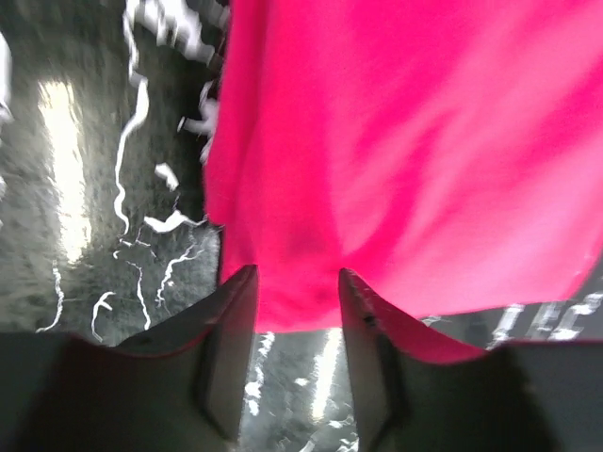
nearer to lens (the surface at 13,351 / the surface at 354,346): the surface at 13,351
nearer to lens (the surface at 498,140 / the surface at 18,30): the surface at 18,30
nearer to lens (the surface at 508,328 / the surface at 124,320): the surface at 124,320
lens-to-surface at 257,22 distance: 13.0 cm
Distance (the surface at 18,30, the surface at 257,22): 7.6 cm
